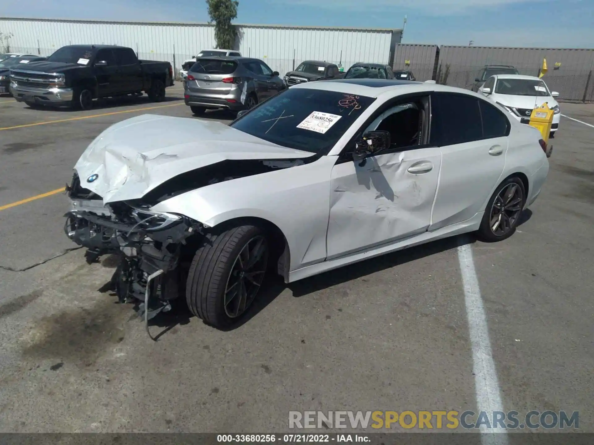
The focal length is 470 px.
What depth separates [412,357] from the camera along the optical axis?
3.28 metres

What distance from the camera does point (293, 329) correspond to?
3527 mm

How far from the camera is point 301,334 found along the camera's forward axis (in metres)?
3.48

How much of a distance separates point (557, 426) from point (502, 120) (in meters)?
3.40

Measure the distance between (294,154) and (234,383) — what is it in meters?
1.72

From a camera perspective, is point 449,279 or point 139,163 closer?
point 139,163

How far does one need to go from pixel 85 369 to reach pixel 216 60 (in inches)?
441

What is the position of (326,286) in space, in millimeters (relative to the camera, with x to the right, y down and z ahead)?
(262, 566, 4160)

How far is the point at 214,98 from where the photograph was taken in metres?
12.5

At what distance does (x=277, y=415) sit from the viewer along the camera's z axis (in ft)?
8.93

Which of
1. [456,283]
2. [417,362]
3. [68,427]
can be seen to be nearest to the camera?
[68,427]

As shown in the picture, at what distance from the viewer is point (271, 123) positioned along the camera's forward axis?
442 cm

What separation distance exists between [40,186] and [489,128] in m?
5.71

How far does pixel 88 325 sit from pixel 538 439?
2.99 meters

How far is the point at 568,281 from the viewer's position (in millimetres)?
4582

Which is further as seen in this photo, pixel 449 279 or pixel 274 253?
pixel 449 279

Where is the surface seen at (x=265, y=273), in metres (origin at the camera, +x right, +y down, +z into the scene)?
(-0.27, 0.44, 4.16)

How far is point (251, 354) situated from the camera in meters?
3.22

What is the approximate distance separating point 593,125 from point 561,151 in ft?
24.2

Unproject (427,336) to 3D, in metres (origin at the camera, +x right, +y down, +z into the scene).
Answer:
(0.98, 0.85, 3.54)

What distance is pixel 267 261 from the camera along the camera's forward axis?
3.62 m

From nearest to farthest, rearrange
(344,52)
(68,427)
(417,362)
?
1. (68,427)
2. (417,362)
3. (344,52)

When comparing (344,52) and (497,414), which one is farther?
(344,52)
